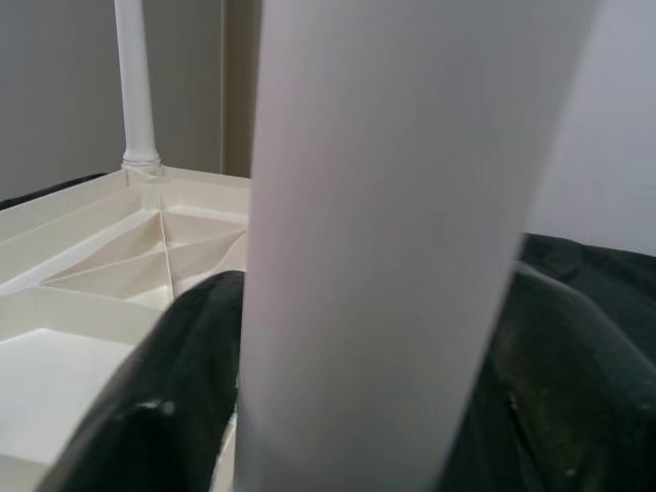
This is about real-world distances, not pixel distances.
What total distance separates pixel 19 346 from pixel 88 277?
0.212 ft

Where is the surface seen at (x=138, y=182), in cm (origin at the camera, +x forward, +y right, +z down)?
(48.0, -21.7, -6.6)

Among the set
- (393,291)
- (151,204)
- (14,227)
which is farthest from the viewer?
(151,204)

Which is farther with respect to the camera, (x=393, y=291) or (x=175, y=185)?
(x=175, y=185)

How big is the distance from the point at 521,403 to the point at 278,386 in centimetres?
3.8

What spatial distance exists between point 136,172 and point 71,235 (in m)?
0.150

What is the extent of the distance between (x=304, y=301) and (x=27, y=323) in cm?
25.5

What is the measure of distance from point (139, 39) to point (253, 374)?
563 mm

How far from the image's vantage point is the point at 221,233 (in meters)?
0.386

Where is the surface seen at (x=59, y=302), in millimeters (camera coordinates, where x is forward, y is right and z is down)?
(247, -158, 37)

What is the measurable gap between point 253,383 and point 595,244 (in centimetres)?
55.6

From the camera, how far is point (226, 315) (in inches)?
2.81

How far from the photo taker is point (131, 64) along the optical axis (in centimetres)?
50.7

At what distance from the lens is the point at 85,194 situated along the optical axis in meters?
0.416

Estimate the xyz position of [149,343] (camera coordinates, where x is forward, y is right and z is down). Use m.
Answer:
(0.064, -0.027, 0.016)

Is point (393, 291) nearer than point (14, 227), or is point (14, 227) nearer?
point (393, 291)

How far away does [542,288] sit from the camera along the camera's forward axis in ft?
0.225

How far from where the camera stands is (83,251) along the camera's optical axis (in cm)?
33.8

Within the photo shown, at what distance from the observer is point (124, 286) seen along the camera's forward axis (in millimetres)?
299

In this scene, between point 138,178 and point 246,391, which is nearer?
point 246,391

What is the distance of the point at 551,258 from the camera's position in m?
0.414

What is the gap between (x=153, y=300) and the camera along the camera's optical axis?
299 mm

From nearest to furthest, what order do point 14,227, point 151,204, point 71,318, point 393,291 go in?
point 393,291 → point 71,318 → point 14,227 → point 151,204
